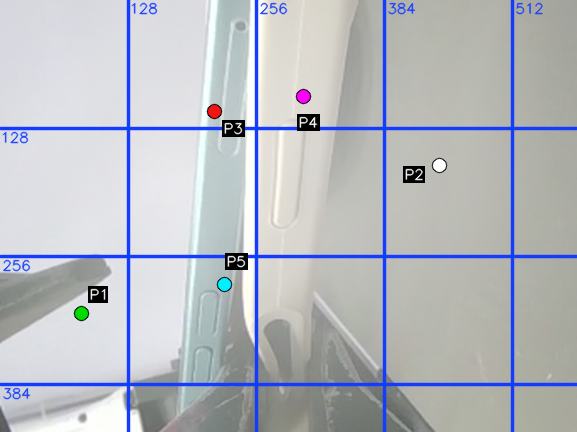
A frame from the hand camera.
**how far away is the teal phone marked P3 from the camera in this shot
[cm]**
I'd say 10.5 cm.

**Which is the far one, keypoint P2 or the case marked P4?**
Keypoint P2 is deeper.

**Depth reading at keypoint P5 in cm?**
Approximately 11.7 cm.

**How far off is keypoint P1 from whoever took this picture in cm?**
I'd say 76.6 cm.

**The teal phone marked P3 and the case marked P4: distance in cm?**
Close to 2.5 cm.

